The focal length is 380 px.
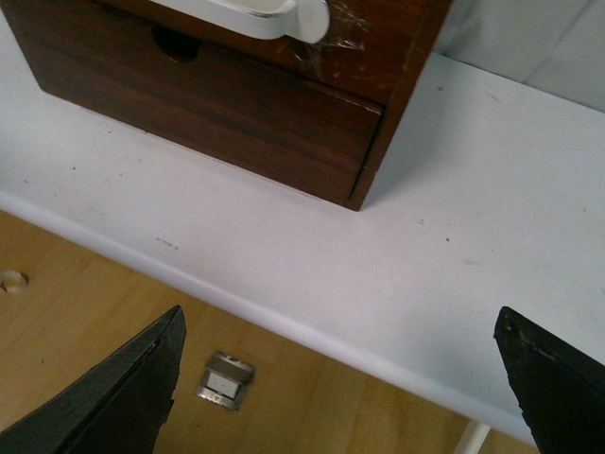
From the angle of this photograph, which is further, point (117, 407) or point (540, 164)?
point (540, 164)

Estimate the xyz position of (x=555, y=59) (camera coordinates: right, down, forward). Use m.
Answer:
(0.334, -0.228, 0.492)

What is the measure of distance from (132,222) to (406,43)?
0.247 m

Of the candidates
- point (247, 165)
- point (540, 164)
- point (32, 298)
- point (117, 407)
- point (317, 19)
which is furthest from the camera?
point (32, 298)

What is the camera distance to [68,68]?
343 millimetres

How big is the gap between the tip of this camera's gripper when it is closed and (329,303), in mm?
202

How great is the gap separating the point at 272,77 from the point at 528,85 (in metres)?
0.451

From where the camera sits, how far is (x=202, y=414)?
92.4 cm

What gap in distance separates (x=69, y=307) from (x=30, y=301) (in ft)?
0.339

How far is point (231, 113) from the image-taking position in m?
0.309

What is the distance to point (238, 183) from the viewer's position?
1.164ft

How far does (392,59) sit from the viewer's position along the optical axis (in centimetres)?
23.4

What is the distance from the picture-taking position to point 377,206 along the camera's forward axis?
0.365m

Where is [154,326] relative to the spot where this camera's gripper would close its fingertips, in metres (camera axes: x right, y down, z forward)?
(-0.042, 0.000, -0.013)

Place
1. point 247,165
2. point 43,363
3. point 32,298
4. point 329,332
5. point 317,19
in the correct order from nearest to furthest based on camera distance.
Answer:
point 317,19, point 329,332, point 247,165, point 43,363, point 32,298

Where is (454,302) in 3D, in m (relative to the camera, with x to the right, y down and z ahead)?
(0.128, 0.060, 0.318)

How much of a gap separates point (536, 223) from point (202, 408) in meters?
0.861

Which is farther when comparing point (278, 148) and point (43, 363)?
point (43, 363)

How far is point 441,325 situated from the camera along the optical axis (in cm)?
30.3

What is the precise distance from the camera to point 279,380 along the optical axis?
100.1cm

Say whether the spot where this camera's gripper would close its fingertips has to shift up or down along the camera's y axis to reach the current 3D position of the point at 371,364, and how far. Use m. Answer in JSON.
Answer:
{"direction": "down", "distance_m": 0.076}

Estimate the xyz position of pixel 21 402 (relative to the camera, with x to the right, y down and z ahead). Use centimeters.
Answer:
(-66.2, 40.1, 87.7)

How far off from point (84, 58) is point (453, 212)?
14.53 inches

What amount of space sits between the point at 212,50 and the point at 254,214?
135 mm

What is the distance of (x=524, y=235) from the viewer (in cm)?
37.5

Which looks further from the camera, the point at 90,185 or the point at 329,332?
the point at 90,185

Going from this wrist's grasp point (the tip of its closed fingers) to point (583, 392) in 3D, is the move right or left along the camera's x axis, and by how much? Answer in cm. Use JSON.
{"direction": "right", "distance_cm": 4.7}
